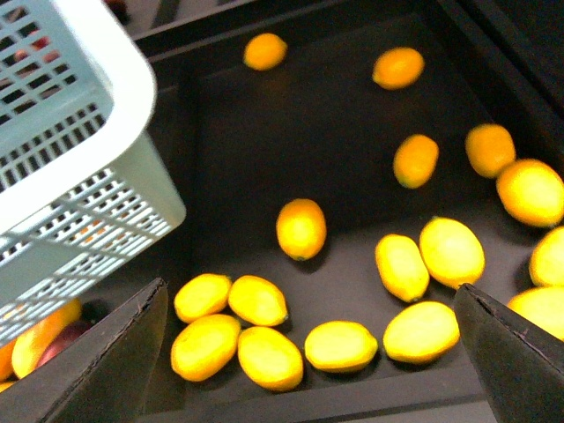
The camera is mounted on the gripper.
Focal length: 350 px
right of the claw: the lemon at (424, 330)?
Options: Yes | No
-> Yes
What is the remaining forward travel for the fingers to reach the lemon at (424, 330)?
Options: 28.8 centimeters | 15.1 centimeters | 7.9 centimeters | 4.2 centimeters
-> 15.1 centimeters
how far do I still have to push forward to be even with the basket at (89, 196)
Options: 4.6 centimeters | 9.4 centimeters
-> 9.4 centimeters
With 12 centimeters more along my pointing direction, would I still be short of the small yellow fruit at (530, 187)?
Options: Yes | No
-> Yes
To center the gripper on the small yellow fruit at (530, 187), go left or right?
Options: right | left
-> right
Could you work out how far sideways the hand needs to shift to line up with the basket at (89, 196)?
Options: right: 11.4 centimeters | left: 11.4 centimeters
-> left: 11.4 centimeters
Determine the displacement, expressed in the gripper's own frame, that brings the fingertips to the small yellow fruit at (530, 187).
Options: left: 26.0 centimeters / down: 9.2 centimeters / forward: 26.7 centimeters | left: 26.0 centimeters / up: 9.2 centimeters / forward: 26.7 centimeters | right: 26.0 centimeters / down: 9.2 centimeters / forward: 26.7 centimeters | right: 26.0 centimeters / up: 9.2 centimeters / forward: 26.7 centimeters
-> right: 26.0 centimeters / down: 9.2 centimeters / forward: 26.7 centimeters
